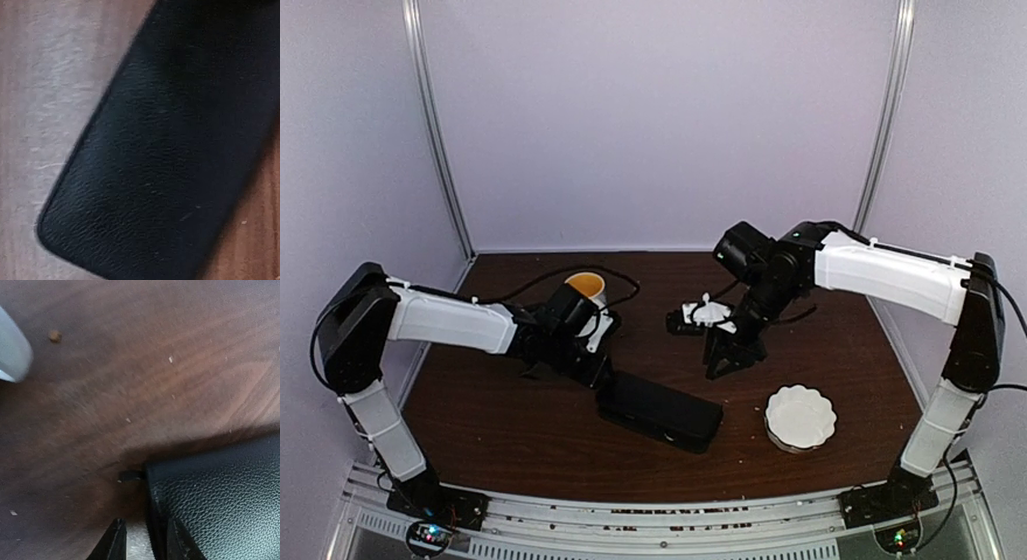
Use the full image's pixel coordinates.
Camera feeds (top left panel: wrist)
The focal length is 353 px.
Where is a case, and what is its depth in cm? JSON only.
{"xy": [177, 127], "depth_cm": 22.2}
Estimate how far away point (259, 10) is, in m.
0.219
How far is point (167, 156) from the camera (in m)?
0.222
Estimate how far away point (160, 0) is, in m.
0.229
